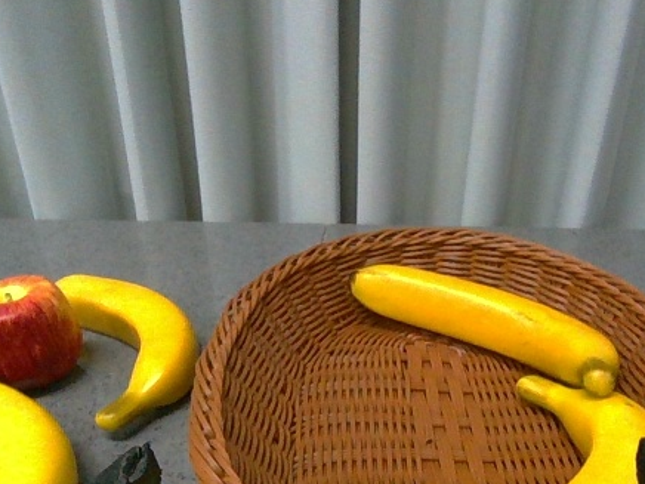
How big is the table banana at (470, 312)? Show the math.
Physical size ~ 17.9 cm
Opposite edges: (360, 271), (618, 368)
Size in the image = sqrt((618 - 360)**2 + (368 - 271)**2) = 276 px
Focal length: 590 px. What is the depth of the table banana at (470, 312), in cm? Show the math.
Distance = focal length * physical size / size in the image = 590 * 17.9 / 276 = 38.3 cm
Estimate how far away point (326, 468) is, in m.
0.308
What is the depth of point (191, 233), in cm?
63.5
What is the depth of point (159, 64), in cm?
61.4
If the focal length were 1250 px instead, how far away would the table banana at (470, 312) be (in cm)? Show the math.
Distance = focal length * physical size / size in the image = 1250 * 17.9 / 276 = 81.1 cm
